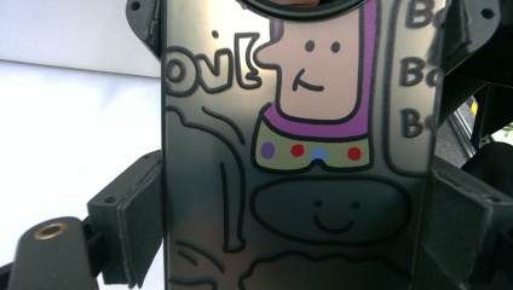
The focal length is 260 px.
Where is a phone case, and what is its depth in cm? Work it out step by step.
Pixel: (301, 86)
Edges: (163, 145), (432, 145)
Size in pixels = 432 - 163 = 269 px
Actual size ≈ 7.6 cm
Distance = focal length * actual size / size in pixels = 260 * 7.6 / 269 = 7.3 cm
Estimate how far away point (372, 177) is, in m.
0.07
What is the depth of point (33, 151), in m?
0.20
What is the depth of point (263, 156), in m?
0.07
